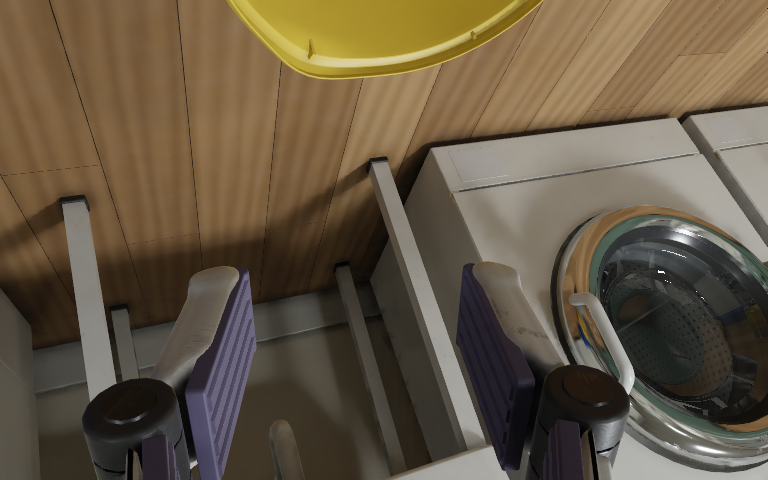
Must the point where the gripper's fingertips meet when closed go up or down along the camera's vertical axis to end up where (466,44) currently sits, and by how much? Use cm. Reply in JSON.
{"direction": "up", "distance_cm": 18.3}

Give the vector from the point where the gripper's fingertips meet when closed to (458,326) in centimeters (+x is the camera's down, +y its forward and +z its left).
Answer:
(0.0, 1.3, -2.5)

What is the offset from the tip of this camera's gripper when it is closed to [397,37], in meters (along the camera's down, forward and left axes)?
(-0.188, 0.331, -0.017)

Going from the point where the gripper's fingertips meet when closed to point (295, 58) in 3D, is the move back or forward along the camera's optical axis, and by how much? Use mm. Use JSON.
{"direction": "forward", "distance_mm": 288}

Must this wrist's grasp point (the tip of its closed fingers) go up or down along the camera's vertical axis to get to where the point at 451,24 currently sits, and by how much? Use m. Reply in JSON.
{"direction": "up", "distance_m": 0.199}

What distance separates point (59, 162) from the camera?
2.599ft

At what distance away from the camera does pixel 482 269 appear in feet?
0.447

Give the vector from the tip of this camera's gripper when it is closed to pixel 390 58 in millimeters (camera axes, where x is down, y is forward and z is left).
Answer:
(-169, 324, -11)

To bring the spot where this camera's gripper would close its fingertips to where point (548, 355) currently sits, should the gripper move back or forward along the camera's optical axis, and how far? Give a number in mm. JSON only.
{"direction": "back", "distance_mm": 24}

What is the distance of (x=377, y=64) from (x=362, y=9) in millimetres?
52

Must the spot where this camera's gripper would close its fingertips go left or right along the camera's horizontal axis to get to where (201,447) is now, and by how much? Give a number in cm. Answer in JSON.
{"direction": "left", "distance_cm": 2.8}

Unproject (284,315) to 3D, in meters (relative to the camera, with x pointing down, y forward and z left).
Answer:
(0.190, 1.428, 0.250)

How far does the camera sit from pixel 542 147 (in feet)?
3.598

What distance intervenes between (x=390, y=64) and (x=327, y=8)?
6.7 cm

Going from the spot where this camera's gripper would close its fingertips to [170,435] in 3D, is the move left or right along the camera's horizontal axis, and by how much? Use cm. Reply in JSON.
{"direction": "left", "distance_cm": 3.0}

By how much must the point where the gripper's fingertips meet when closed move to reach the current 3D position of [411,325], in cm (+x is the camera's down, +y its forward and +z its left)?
(16.8, 113.1, -6.7)

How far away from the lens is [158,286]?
119.1 cm

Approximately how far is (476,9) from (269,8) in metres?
0.170

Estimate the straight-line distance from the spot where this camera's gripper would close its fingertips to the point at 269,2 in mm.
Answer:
339

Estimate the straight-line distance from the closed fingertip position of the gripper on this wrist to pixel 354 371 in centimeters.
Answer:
131.2
